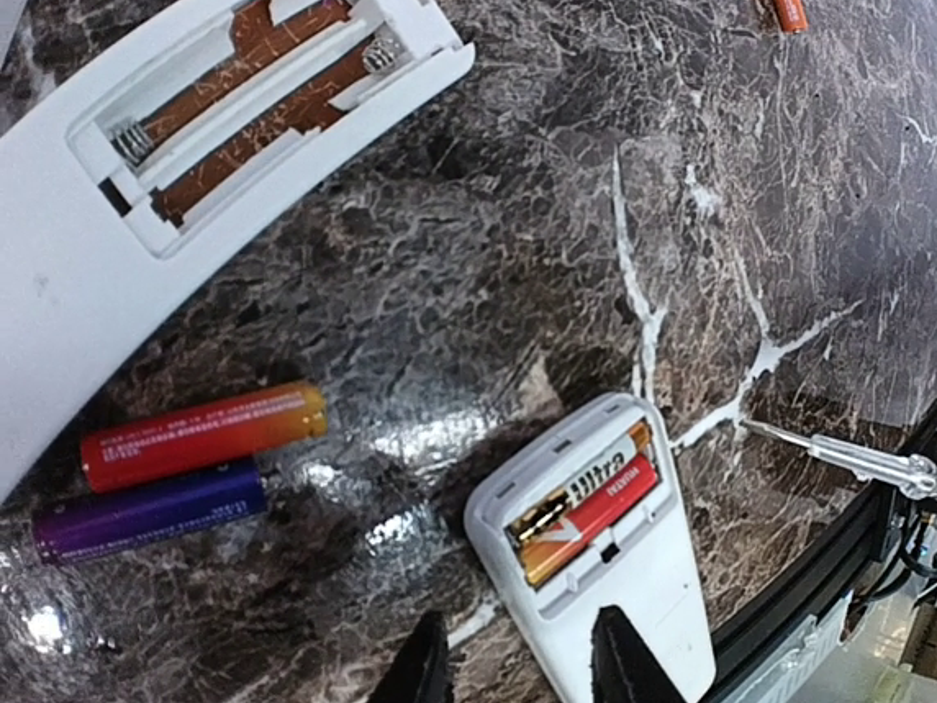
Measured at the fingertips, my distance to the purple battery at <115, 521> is 7 centimetres.
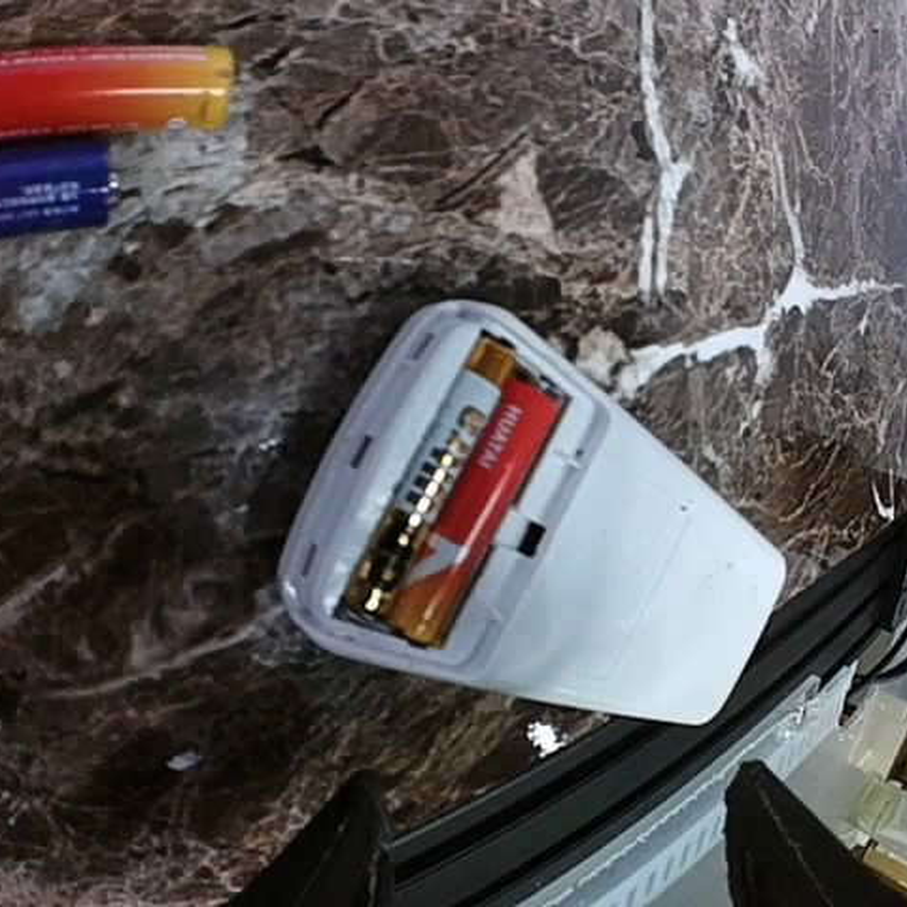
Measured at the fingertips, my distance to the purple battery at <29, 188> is 11 centimetres.
